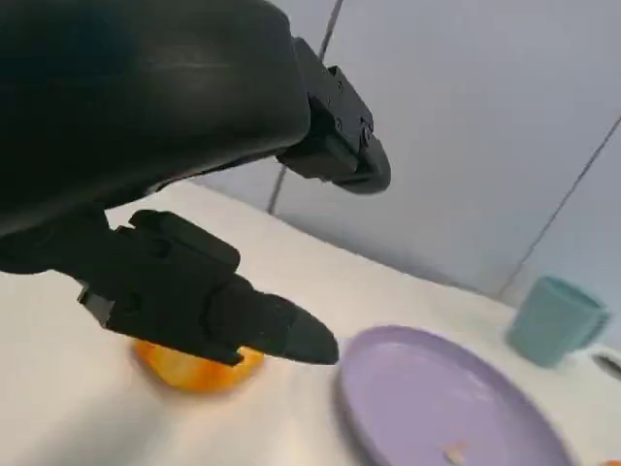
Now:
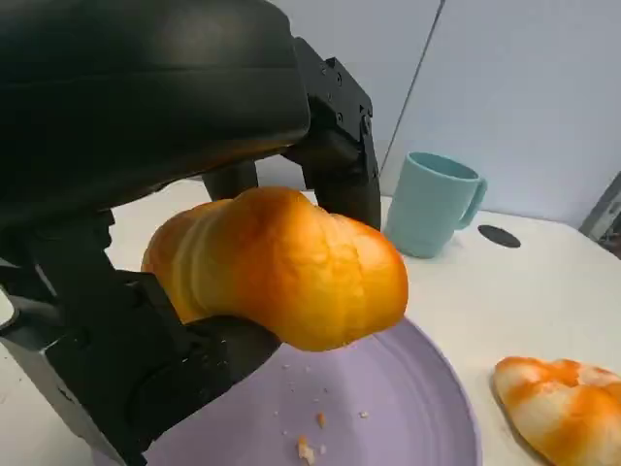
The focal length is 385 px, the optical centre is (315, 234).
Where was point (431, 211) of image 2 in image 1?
[553, 327]
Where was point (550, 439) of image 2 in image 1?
out of view
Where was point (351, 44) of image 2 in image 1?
[507, 184]
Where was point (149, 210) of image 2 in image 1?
[332, 270]
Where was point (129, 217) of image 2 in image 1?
[321, 272]
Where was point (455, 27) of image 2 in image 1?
[597, 188]
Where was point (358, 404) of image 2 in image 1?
[486, 448]
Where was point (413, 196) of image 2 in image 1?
[540, 312]
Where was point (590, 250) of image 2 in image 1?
out of view
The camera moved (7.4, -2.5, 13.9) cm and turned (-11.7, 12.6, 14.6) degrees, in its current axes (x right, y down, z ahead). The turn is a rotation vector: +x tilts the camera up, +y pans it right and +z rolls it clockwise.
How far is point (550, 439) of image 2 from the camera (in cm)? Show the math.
Same point in image 1: out of view, so can't triangulate
Depth by eye: about 21.0 cm
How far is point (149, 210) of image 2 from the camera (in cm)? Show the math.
Same point in image 1: (332, 270)
Lens distortion: small
Corrected for the turn = (332, 270) rotated by (11.7, -12.6, -14.6) degrees = (246, 197)
Parallax in x = 246 - 149 = 97 px
Pixels from centre = 246 - 315 = -69 px
Depth = (focal length * move right - pixels from centre * move ahead) / parallax = (385 * 7.4 - (-69) * 13.9) / 97 = (2849 - (-959.1)) / 97 = 3808.1 / 97 = 39.3 cm
